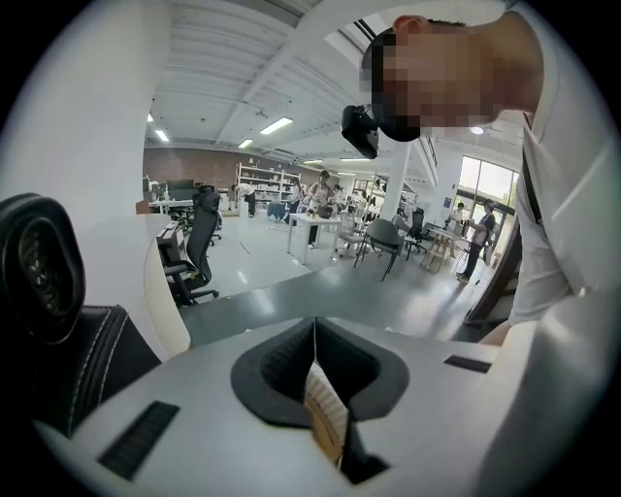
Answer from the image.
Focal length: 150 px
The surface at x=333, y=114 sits 230 cm from the camera.
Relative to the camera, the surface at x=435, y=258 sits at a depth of 294 cm.
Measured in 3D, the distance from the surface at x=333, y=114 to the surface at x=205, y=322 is 371 cm.
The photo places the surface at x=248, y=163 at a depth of 475 cm.
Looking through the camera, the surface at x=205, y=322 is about 83 cm away.
